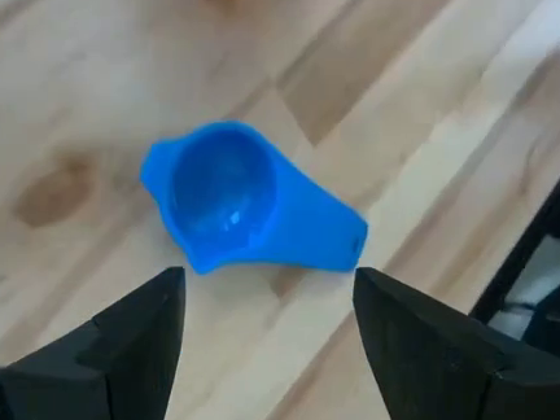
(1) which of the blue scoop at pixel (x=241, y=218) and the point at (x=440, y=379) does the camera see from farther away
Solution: The blue scoop at pixel (x=241, y=218).
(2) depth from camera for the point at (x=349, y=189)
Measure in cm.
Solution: Estimated at 23.0 centimetres.
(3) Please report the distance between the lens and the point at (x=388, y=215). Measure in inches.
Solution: Somewhere near 9.9 inches.
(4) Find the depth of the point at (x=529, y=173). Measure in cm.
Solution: 33.1 centimetres.
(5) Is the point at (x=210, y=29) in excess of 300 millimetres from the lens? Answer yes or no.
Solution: no
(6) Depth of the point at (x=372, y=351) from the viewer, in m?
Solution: 0.097 metres.
